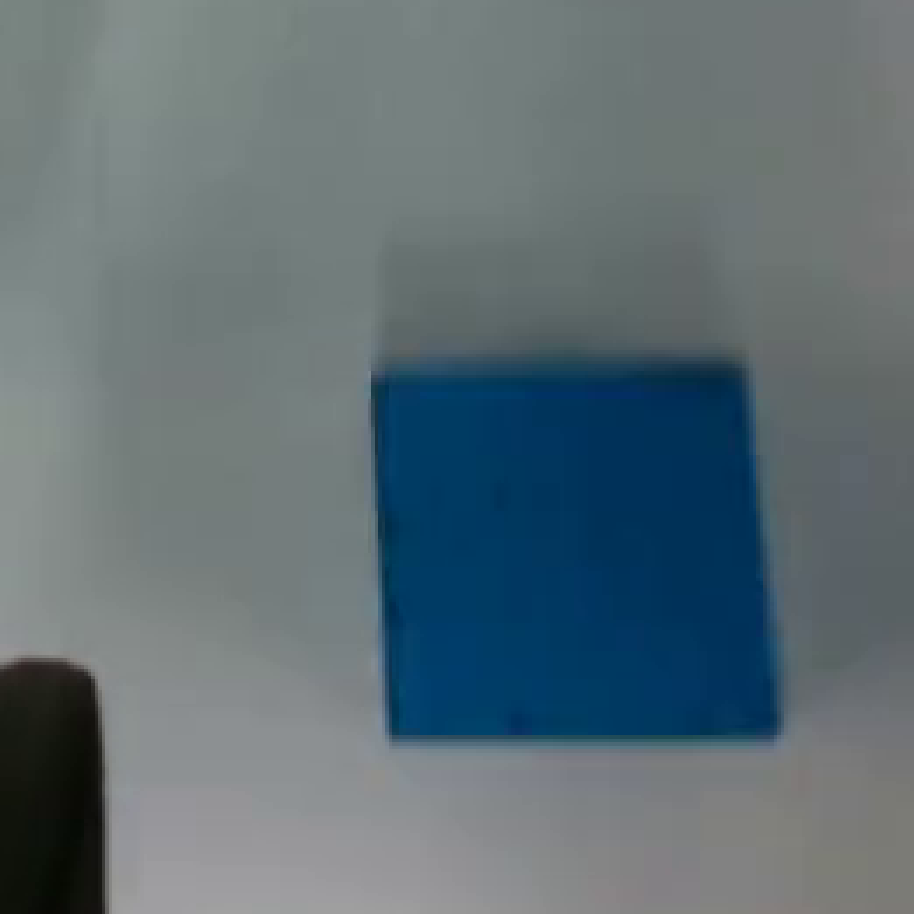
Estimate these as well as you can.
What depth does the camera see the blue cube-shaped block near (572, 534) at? 26.7 cm
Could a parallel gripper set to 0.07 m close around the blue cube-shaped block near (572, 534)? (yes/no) yes
